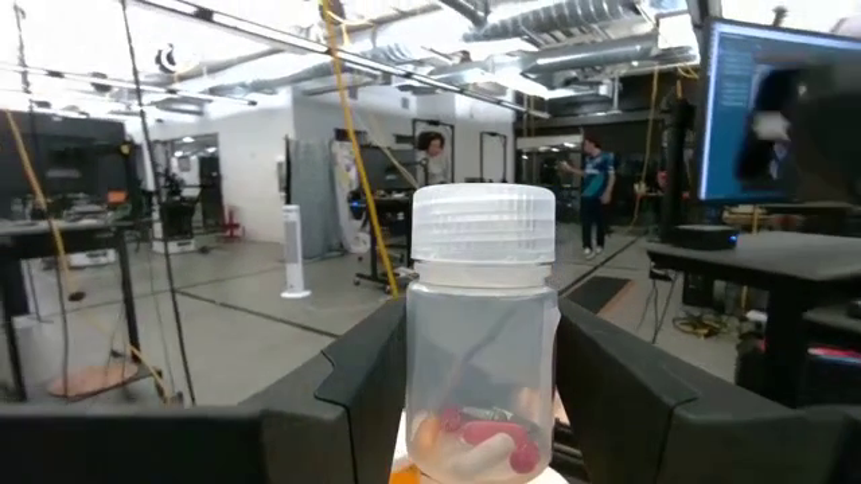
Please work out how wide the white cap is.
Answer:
1.7 centimetres
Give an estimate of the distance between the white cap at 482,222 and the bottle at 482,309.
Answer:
1.8 centimetres
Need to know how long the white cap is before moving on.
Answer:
3.2 centimetres
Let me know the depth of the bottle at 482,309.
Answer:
9.1 centimetres
